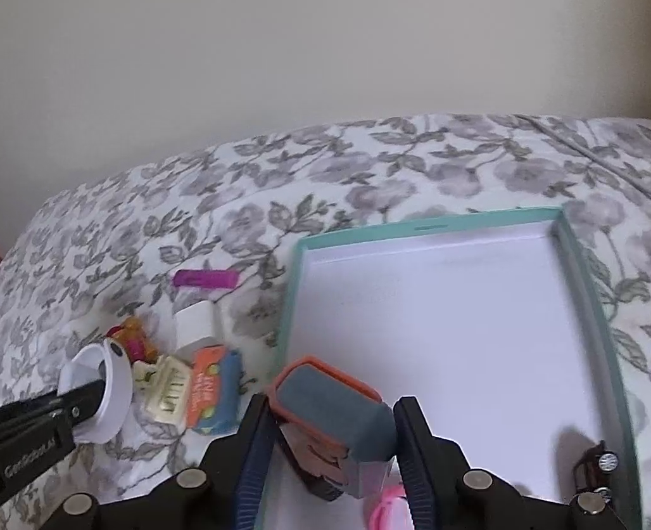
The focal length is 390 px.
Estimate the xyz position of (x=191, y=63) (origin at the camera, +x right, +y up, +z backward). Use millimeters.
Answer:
(-196, 303, -499)

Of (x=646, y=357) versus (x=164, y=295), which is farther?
(x=164, y=295)

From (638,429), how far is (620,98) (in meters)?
0.421

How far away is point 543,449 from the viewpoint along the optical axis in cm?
19.4

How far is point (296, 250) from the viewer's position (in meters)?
0.332

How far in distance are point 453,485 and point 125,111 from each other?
719mm

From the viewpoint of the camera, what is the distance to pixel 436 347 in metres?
0.265

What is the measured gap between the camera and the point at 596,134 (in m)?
0.365

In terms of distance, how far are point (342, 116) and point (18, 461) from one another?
0.515 metres

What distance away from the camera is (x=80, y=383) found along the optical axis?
184 mm

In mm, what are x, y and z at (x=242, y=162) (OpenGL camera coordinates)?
(-116, 144, -526)

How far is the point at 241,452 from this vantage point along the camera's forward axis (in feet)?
0.279

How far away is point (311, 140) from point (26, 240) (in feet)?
2.226

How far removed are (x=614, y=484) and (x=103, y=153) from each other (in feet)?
2.919

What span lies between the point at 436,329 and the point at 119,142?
666 mm

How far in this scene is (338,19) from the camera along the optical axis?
16.29 inches

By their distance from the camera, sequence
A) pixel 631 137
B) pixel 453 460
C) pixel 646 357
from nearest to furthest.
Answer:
pixel 453 460, pixel 646 357, pixel 631 137

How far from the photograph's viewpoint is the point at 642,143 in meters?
0.335

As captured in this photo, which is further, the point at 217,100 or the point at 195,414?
the point at 217,100

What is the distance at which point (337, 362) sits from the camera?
11.07 inches

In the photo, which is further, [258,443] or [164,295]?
[164,295]

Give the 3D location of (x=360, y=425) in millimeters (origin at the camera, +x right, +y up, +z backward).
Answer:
(10, -44, -102)

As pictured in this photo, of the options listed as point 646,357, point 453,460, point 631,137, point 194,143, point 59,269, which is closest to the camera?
point 453,460
